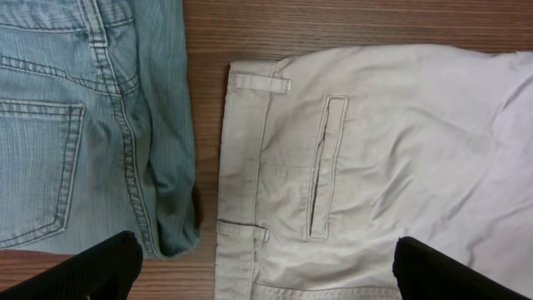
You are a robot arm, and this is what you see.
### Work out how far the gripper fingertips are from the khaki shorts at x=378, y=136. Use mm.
216mm

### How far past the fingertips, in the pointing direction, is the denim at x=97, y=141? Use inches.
5.2in

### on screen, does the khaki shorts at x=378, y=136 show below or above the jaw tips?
above

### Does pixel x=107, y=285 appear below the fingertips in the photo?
yes

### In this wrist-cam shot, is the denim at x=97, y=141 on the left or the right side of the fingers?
left

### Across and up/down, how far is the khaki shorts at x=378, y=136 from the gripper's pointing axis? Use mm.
112mm to the right / 35mm down

